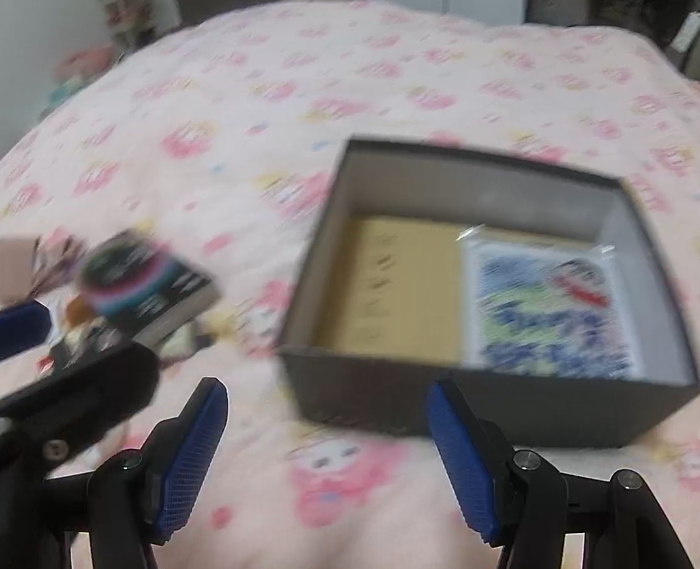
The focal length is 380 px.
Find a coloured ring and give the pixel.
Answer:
[152,286]

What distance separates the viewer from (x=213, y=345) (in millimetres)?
322

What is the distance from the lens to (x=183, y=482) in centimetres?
7.5

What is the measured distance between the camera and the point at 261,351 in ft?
1.04

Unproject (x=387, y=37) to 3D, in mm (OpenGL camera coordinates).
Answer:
(99, 590, -782)

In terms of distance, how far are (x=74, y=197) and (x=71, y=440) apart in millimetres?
546

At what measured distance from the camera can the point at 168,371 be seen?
305 mm

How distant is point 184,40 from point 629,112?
1186mm

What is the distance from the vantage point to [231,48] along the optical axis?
0.76 meters

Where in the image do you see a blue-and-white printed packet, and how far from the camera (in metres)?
(547, 318), 0.292 metres

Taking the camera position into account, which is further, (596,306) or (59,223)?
(59,223)

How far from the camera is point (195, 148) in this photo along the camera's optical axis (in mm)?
504

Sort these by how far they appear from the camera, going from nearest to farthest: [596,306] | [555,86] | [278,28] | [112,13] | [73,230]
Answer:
[596,306], [73,230], [555,86], [278,28], [112,13]

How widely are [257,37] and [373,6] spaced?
36.6cm

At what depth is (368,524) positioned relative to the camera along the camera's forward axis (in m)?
0.21

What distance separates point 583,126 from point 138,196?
0.72 metres

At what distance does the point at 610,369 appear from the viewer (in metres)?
0.26

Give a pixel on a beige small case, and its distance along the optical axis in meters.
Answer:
[16, 266], 0.346 meters

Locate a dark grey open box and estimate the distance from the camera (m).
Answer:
[487, 407], 0.216 m

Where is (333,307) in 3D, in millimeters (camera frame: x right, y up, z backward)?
(-14, -20, -332)

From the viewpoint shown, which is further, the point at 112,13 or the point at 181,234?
the point at 112,13
